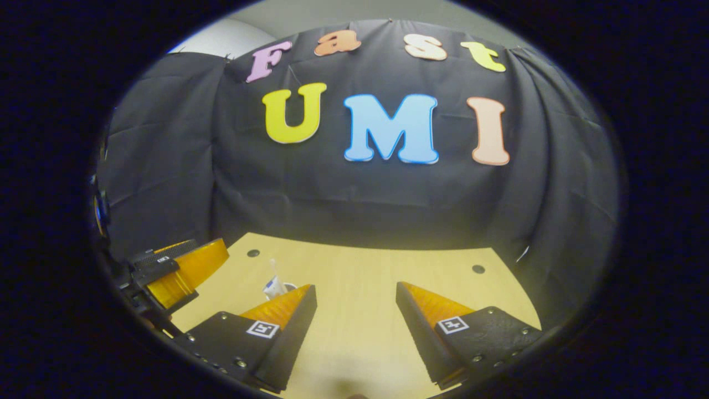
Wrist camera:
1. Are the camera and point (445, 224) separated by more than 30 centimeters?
yes
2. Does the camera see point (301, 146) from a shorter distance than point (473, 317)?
no
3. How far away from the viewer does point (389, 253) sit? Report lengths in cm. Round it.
roughly 66 centimeters
